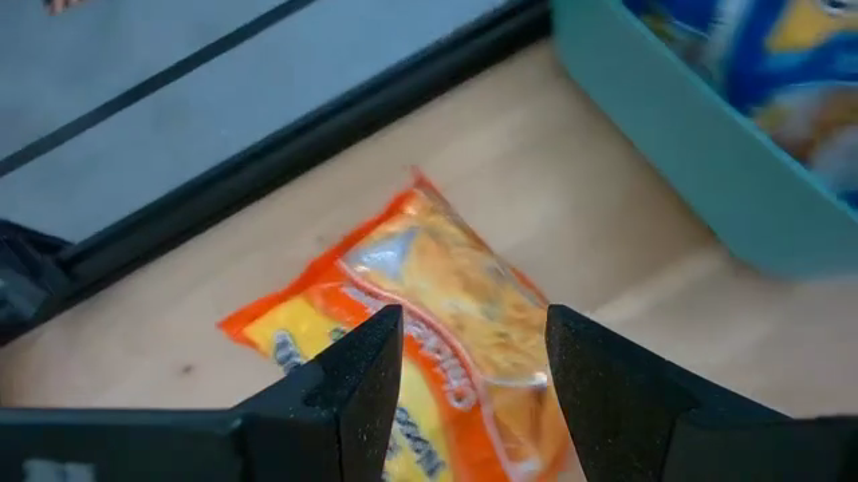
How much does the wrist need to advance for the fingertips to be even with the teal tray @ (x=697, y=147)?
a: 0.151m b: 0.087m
b
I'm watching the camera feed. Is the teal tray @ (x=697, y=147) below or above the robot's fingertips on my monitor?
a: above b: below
a
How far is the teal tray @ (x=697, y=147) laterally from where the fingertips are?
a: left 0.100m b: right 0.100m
b
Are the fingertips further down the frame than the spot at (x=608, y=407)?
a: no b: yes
a
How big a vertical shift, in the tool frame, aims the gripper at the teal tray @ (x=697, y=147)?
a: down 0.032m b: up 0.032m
b
